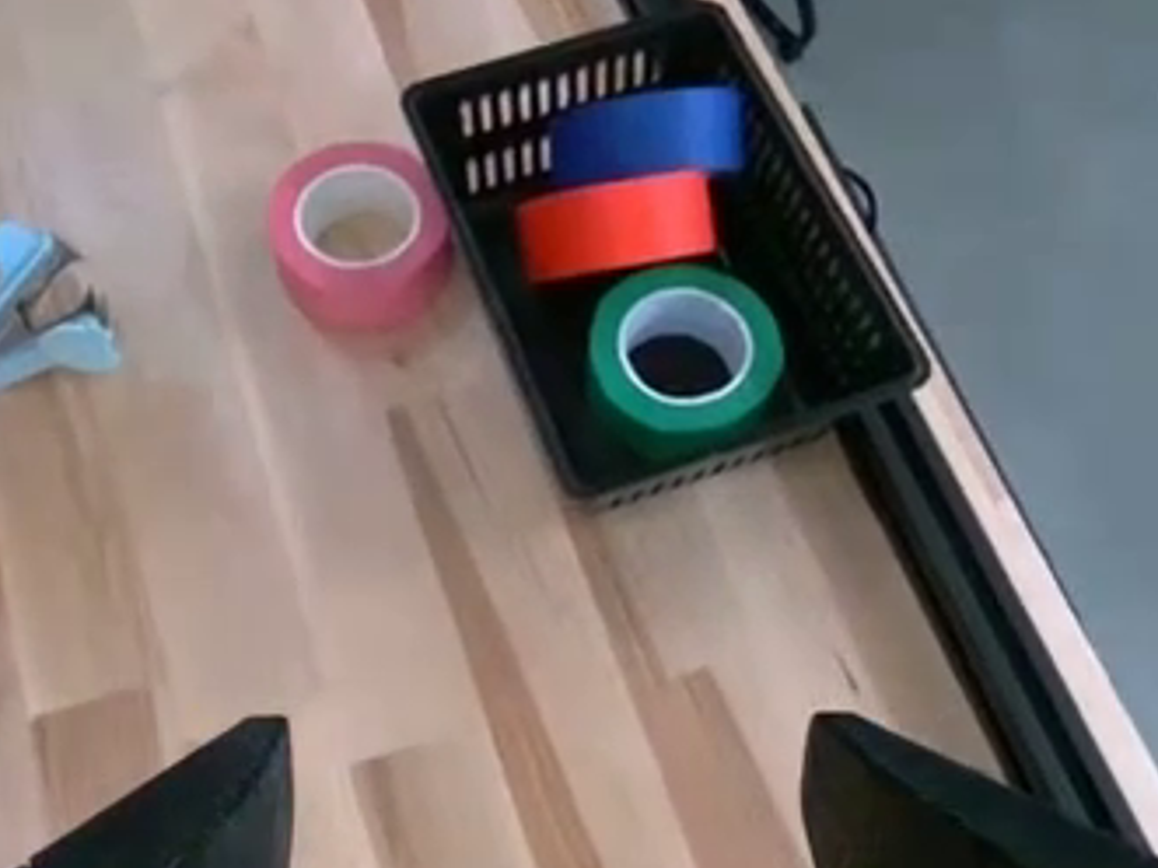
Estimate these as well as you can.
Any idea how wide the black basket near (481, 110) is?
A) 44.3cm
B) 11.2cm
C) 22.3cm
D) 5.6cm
B) 11.2cm

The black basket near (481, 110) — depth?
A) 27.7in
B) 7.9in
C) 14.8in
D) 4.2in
C) 14.8in

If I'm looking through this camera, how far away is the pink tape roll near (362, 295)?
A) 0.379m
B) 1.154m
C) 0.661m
A) 0.379m

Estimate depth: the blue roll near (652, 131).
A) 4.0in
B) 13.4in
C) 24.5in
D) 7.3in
B) 13.4in

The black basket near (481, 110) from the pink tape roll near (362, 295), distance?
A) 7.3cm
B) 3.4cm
A) 7.3cm

